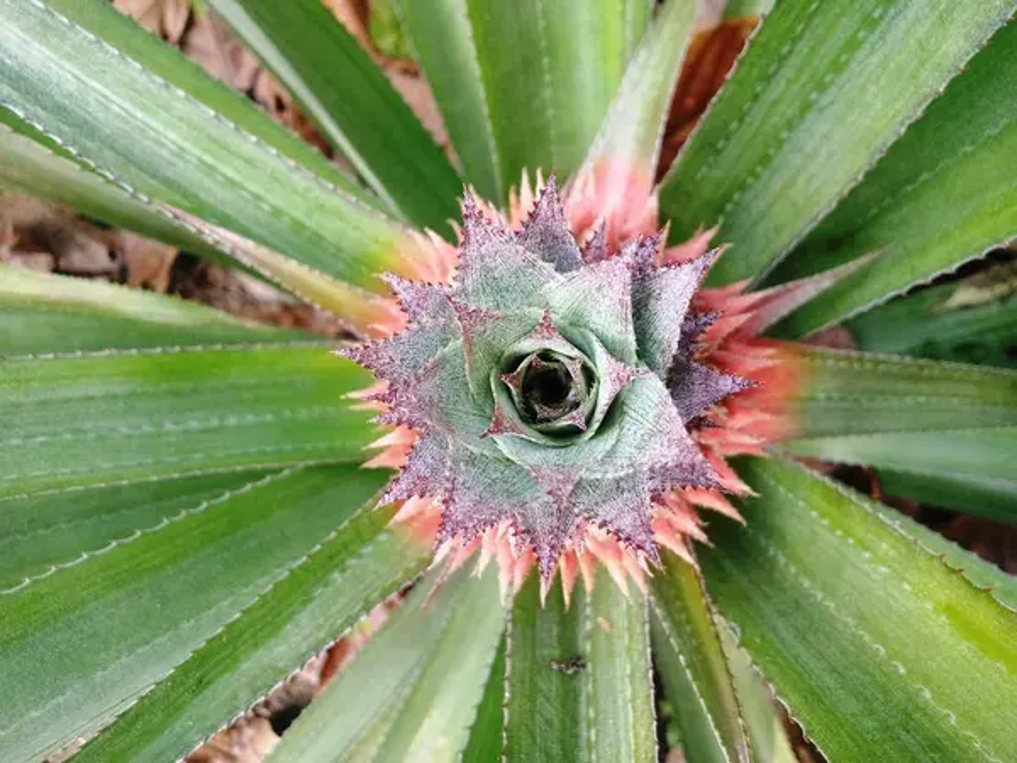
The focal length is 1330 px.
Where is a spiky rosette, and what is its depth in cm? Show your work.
Location: (551, 385)
Edges: (463, 202), (656, 558)
Size in the image = √((656 - 463)² + (558 - 202)²) = 405 px
Real size ≈ 9.0 cm
Depth = focal length × real size / size in the image = 1330 × 9.0 / 405 = 29.6 cm
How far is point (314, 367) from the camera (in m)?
0.39
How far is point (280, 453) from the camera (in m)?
0.38
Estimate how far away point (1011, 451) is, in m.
0.38
